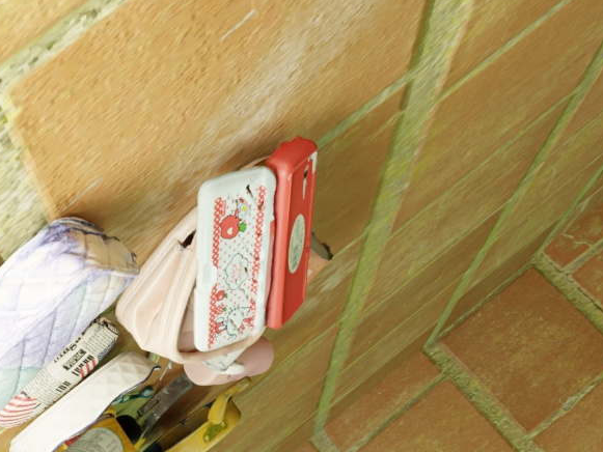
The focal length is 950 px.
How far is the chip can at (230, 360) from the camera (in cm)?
123.7
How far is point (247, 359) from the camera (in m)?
1.37
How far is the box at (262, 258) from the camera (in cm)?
94.8
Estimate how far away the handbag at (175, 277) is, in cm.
101.6
